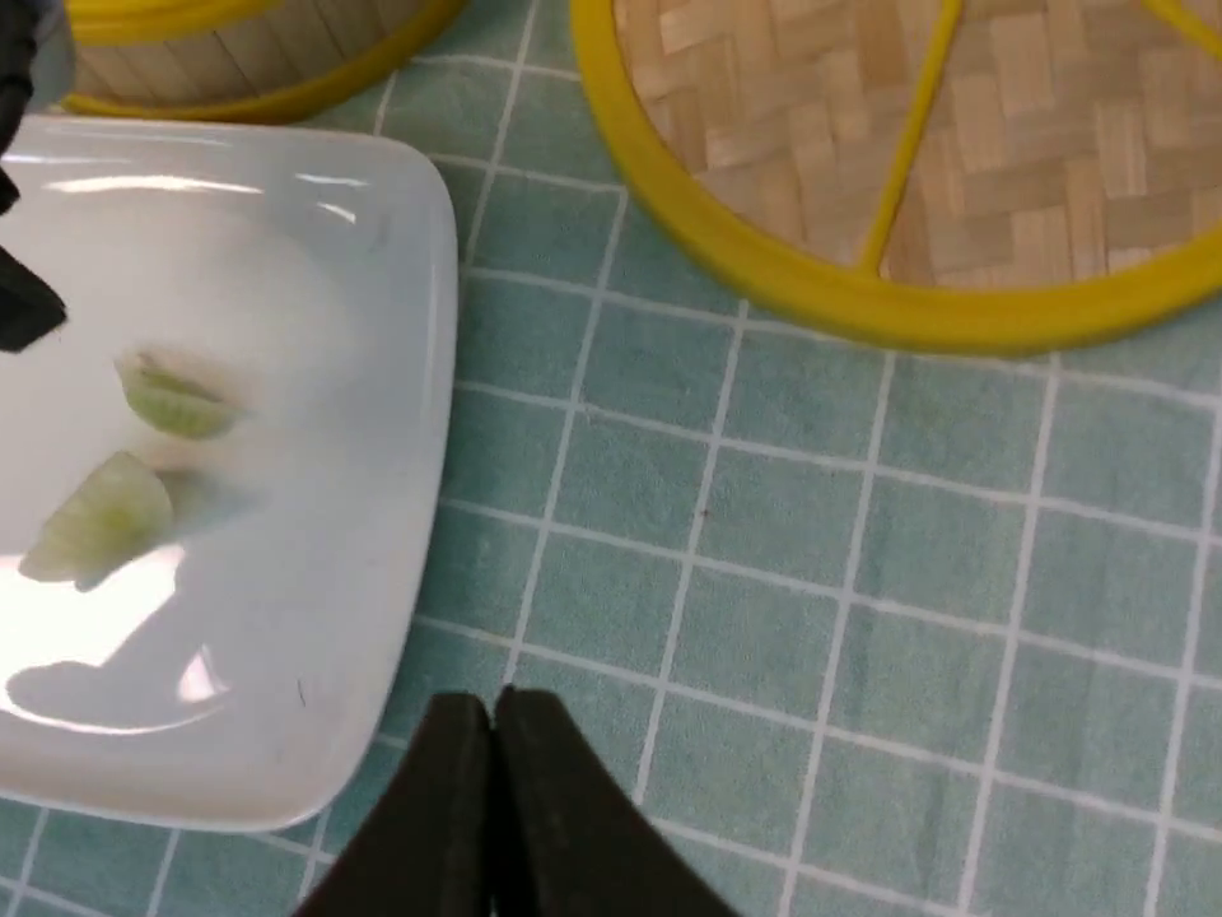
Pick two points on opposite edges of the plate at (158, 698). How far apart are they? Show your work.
Real size ~ 24.2 cm
Edge pixels: (41, 802), (194, 126)
Size in pixels = sqrt((194 - 41)**2 + (802 - 126)**2) = 693 px
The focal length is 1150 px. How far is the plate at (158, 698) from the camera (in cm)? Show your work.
Depth = focal length * real size / size in pixels = 1150 * 24.2 / 693 = 40.2 cm
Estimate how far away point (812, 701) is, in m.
0.348
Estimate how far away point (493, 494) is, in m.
0.386
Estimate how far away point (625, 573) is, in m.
0.370
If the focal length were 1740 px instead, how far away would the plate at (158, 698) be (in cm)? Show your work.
Depth = focal length * real size / size in pixels = 1740 * 24.2 / 693 = 60.8 cm
